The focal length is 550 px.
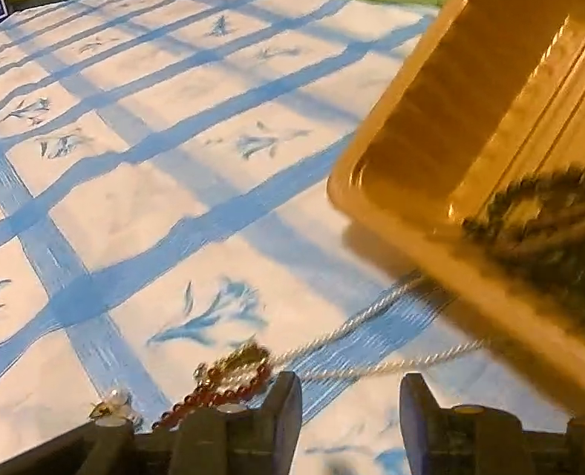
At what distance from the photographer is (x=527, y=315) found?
195 millimetres

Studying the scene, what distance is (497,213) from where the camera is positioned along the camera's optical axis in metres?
0.267

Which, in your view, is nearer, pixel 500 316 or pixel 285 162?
pixel 500 316

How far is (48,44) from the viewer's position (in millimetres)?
649

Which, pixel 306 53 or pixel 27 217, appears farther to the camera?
pixel 306 53

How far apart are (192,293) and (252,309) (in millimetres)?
35

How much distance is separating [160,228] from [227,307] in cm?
8.0

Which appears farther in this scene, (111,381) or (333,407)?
(111,381)

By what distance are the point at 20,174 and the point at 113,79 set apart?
0.162 meters

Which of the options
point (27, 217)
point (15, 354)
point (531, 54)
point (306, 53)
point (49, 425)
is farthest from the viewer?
point (306, 53)

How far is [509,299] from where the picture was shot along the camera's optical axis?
0.670 ft

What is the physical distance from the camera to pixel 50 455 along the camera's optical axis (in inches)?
3.20

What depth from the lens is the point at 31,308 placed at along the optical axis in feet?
0.931

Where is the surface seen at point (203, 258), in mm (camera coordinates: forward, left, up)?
(297, 48, -11)

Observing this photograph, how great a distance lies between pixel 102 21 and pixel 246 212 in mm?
511

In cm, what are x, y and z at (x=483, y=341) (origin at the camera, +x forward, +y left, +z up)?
(23.2, -8.4, -4.6)

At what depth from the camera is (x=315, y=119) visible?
1.301 ft

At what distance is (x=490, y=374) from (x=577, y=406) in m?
0.041

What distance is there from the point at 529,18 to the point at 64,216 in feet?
1.024

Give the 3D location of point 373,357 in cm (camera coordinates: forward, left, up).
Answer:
(23.5, -3.4, -5.2)

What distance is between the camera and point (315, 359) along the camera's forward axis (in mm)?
238

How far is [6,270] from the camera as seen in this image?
12.25 inches

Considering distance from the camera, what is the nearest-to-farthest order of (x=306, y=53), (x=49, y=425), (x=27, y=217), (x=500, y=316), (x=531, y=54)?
(x=500, y=316), (x=49, y=425), (x=531, y=54), (x=27, y=217), (x=306, y=53)
